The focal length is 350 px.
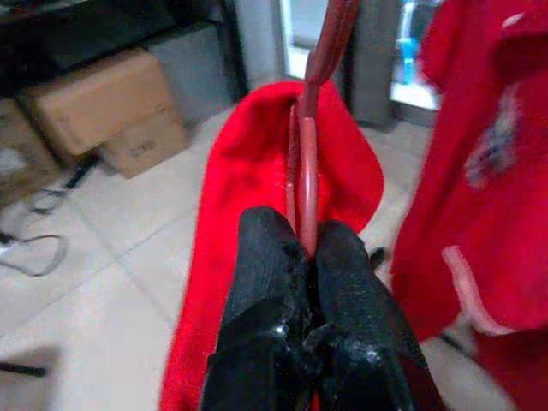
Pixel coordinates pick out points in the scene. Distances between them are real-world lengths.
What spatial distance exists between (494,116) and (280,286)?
36.4 centimetres

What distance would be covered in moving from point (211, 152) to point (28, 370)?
104.8 cm

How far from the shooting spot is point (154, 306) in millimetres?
961

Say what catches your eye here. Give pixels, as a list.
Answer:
- red hanger (312,128)

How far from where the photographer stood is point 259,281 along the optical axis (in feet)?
0.216

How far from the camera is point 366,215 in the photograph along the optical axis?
0.463 feet

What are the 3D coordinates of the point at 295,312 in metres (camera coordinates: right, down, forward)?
(0.004, 0.020, 0.062)

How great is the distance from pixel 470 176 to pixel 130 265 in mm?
1006

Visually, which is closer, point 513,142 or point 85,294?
point 513,142

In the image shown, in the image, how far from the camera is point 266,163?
0.139 metres

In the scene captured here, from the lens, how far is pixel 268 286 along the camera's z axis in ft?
0.212

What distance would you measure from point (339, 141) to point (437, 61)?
39.1 centimetres

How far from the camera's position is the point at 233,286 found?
0.069 meters

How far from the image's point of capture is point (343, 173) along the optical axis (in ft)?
0.442

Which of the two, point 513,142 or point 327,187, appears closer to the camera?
point 327,187

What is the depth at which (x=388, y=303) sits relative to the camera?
0.064m

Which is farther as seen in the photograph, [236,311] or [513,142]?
[513,142]

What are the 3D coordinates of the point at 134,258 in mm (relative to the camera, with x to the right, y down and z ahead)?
(-447, 182, 1117)
